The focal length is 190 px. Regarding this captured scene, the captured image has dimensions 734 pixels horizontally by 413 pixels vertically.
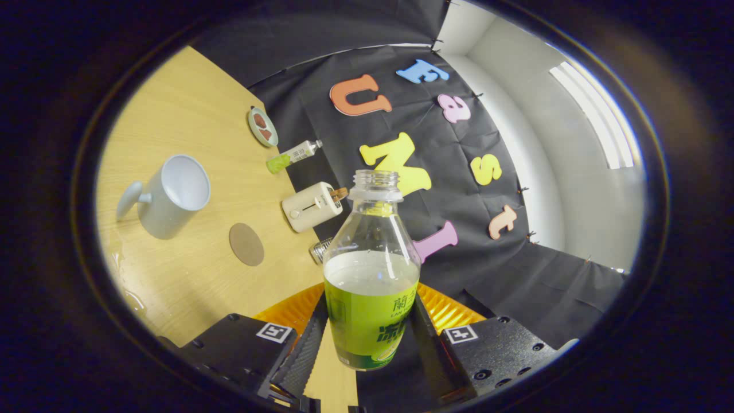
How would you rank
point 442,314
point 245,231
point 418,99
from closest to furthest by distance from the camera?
point 442,314, point 245,231, point 418,99

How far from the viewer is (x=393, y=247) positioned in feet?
0.348

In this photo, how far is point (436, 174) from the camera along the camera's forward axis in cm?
92.1

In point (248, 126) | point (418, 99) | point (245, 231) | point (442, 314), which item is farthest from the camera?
point (418, 99)

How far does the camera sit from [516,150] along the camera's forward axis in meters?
0.992

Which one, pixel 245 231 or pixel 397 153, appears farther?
pixel 397 153

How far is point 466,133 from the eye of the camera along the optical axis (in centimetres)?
92.0

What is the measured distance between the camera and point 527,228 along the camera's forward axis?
40.73 inches

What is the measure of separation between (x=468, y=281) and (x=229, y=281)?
118.9 cm

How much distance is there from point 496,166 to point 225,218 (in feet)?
4.406

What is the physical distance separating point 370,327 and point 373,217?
8.3 centimetres

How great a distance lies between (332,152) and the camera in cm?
81.0

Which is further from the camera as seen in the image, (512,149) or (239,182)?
(512,149)

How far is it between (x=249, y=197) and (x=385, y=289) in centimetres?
49.1

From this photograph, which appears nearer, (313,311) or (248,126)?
(313,311)

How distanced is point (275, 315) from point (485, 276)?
119.6cm

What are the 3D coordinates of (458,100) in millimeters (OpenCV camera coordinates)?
(549, -799, 873)

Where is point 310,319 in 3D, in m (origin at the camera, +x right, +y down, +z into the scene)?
(-0.037, 0.075, 0.087)

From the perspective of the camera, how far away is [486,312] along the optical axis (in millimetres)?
644

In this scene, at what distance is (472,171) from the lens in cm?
94.1

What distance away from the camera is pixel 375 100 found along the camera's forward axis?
0.806 m

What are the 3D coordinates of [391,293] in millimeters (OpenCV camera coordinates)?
(11, 55, 96)

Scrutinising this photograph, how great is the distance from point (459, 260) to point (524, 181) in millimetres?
881
